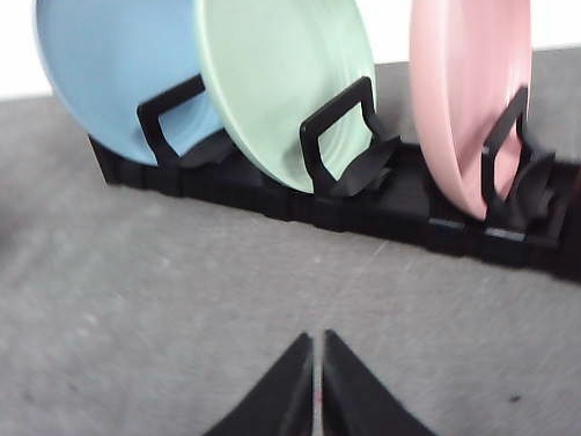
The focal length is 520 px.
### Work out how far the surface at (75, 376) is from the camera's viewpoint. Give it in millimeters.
292 mm

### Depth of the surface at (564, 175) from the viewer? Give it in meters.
0.376 m

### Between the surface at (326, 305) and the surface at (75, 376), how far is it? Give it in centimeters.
14.4 cm

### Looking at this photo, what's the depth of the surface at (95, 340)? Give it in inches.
12.5 in

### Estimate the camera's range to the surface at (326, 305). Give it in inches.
12.3 in

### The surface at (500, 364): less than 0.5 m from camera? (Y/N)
Y

